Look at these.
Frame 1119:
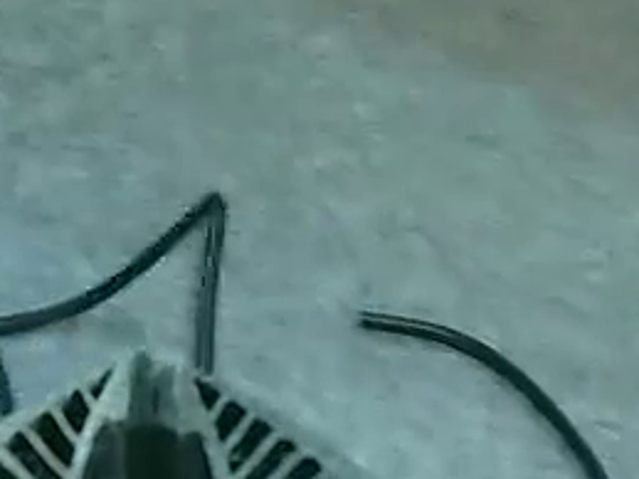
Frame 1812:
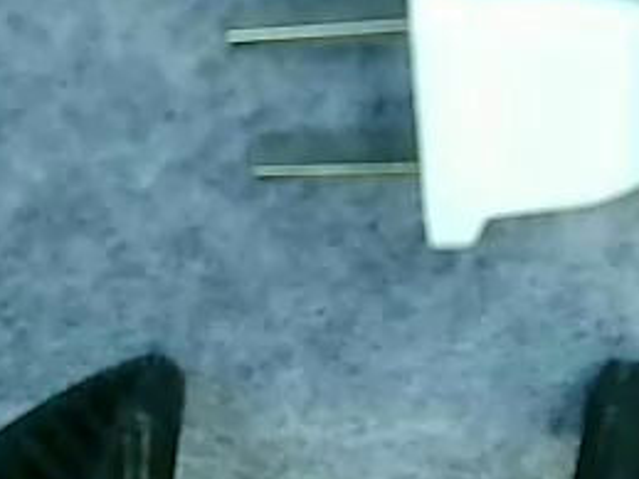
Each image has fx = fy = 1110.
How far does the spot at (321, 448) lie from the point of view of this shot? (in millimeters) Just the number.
131
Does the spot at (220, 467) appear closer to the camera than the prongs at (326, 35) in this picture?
nope
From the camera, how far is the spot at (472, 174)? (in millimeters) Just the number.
92
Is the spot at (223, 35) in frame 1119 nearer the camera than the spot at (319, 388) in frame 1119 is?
nope
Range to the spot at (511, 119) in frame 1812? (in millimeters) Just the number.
90
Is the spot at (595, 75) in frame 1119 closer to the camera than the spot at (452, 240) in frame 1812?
nope
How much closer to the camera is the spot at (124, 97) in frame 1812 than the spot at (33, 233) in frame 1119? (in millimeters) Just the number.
220
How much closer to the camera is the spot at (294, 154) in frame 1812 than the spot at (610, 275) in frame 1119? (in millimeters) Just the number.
242
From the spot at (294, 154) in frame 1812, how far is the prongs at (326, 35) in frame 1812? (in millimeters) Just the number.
15
